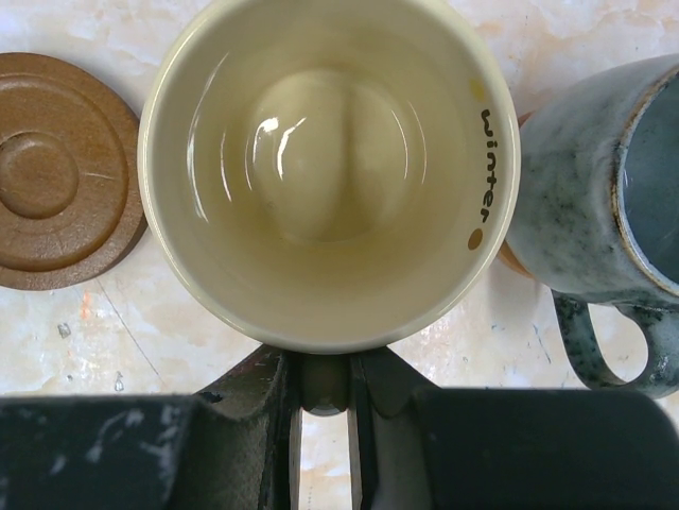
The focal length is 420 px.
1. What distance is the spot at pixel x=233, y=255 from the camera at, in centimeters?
11.9
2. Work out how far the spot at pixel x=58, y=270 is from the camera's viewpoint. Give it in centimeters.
19.7
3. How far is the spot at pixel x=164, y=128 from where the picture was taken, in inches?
3.7
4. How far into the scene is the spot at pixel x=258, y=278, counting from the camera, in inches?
4.7
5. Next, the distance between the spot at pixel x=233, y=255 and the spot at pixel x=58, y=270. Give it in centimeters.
13.0
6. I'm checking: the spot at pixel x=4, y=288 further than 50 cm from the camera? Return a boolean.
false
